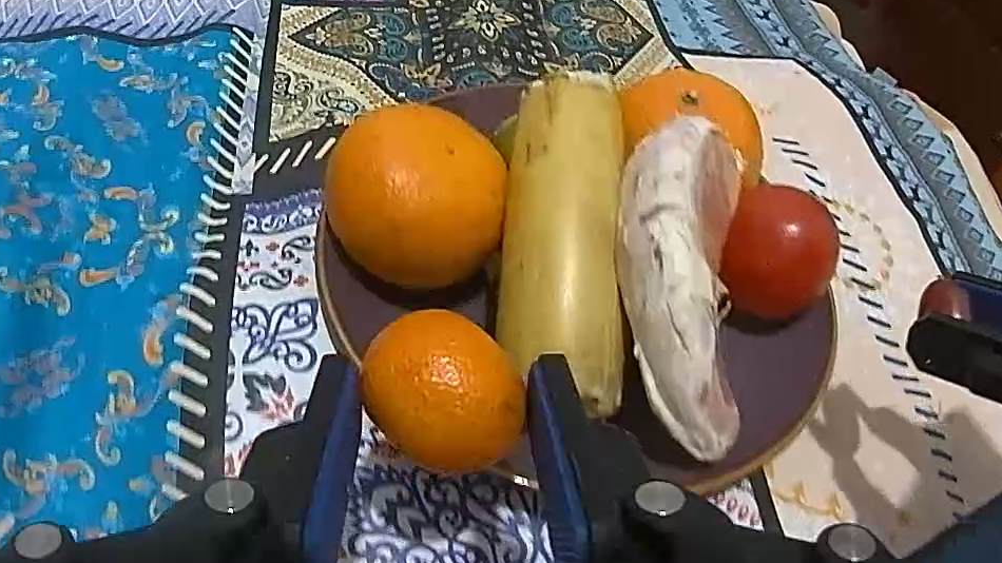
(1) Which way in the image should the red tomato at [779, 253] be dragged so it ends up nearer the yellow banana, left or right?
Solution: Left.
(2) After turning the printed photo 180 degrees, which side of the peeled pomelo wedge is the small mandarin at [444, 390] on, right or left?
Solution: Right.
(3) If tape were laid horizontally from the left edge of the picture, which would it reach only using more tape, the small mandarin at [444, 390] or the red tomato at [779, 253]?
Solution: The red tomato.
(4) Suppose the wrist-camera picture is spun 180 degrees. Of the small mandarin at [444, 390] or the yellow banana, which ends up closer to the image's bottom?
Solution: The yellow banana.
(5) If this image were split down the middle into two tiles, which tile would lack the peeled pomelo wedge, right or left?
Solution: Left.
